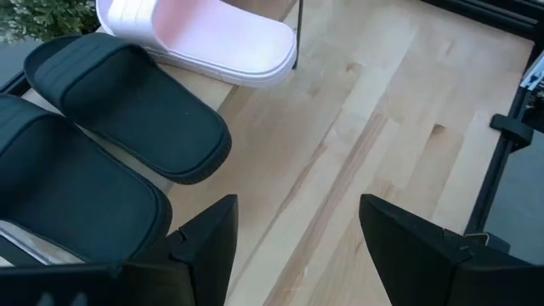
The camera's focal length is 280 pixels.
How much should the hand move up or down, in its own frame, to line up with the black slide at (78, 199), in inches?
Down 2.0 inches.
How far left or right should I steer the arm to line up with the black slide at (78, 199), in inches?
Left 6.5 inches.
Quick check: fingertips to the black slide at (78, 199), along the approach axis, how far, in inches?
3.7 inches.
